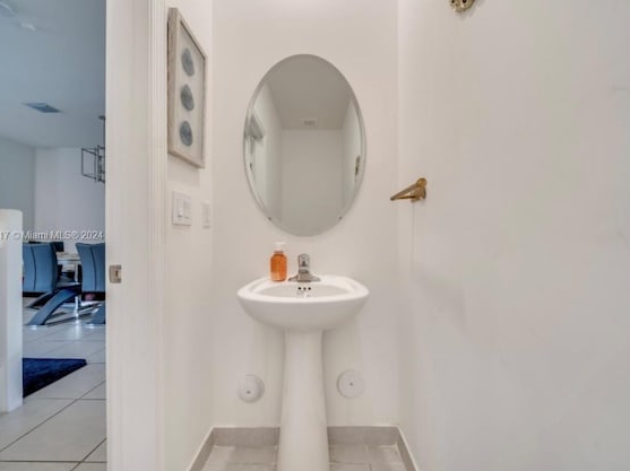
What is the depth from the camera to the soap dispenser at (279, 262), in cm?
135.7
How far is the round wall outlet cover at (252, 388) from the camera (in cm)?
141.3
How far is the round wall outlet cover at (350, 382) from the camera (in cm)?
142.1
